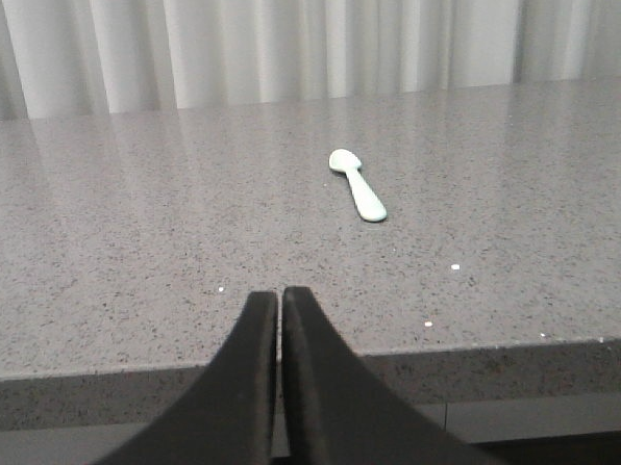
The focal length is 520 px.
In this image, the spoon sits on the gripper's right.
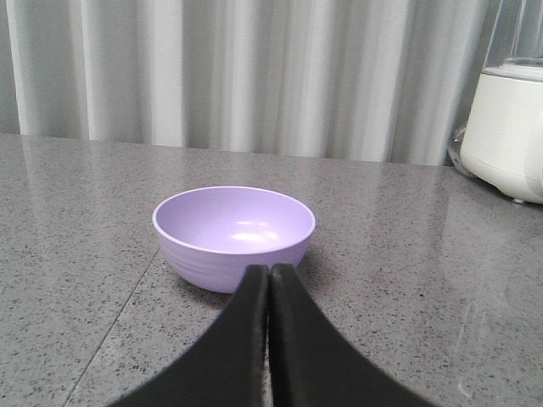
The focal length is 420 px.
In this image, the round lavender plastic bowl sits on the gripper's left.
